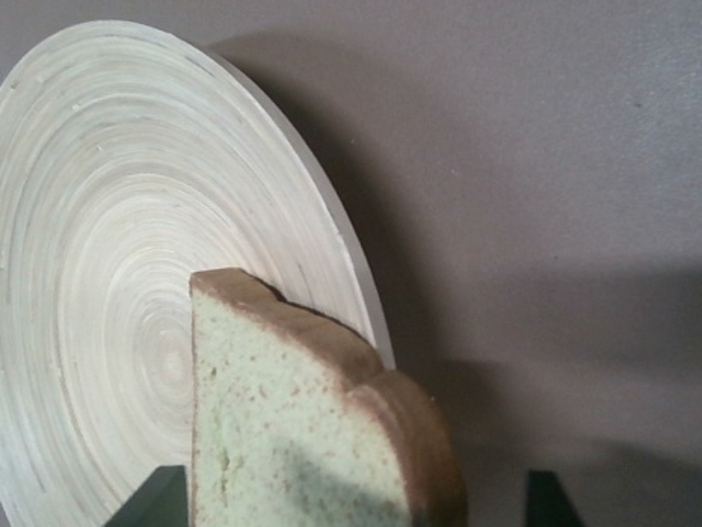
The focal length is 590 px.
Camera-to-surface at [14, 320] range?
roughly 13.7 inches
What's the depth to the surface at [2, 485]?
roughly 13.8 inches
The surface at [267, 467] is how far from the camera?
roughly 7.7 inches
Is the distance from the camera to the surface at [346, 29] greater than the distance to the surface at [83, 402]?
no
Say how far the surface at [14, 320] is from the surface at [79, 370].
roughly 2.0 inches
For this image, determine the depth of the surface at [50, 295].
roughly 13.3 inches
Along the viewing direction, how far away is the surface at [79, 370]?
roughly 13.3 inches
